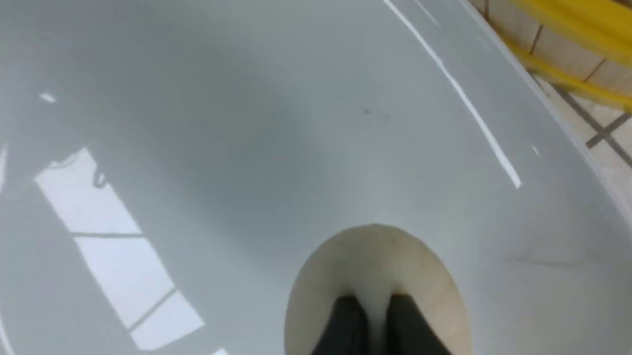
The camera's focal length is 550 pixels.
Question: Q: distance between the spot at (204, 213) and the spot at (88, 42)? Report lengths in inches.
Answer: 3.5

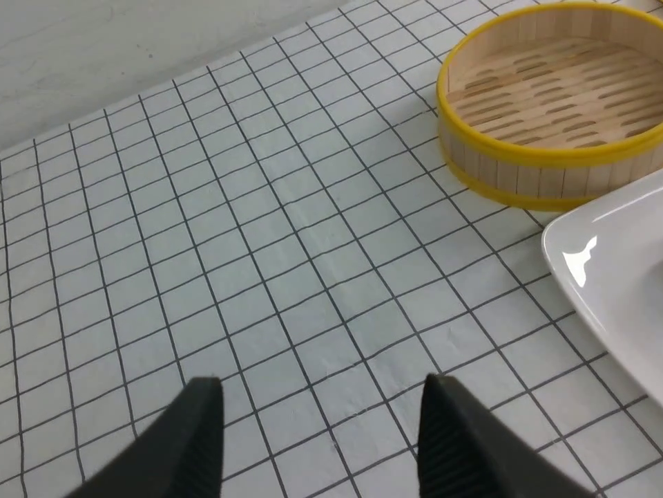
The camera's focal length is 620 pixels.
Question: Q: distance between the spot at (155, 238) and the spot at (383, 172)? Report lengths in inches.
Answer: 9.9

